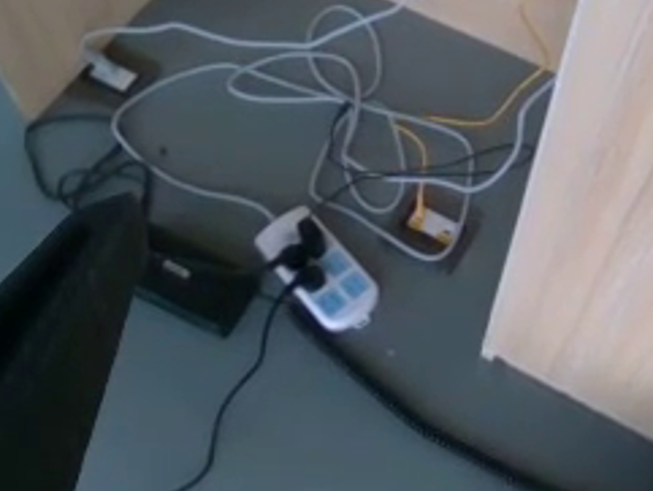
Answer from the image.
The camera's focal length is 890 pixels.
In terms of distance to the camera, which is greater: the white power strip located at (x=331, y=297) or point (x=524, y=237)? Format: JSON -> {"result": "white power strip located at (x=331, y=297)"}
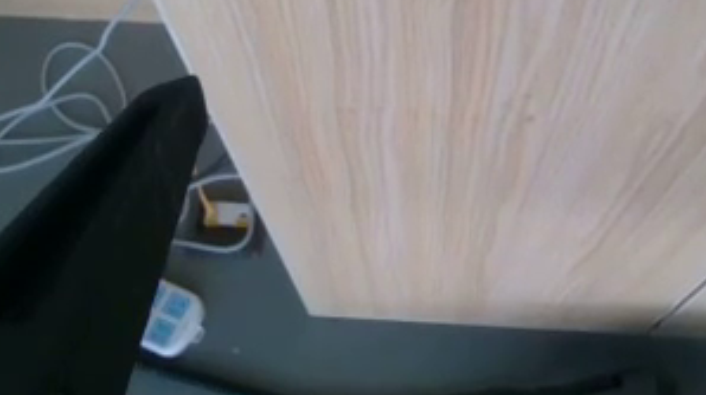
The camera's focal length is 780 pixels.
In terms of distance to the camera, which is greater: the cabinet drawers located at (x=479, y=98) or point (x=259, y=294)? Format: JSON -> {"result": "point (x=259, y=294)"}
